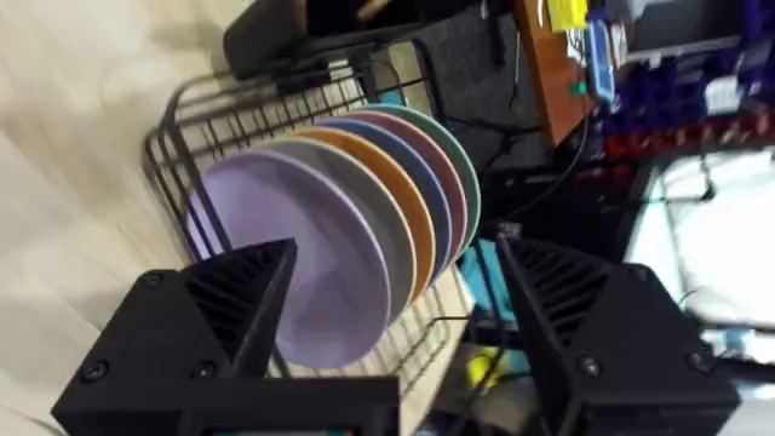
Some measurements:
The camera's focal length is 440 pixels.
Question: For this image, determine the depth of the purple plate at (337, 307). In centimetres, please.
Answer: around 30.6 cm

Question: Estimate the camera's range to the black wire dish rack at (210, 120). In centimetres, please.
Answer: around 37.6 cm

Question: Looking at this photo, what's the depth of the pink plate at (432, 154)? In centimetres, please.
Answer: around 35.3 cm

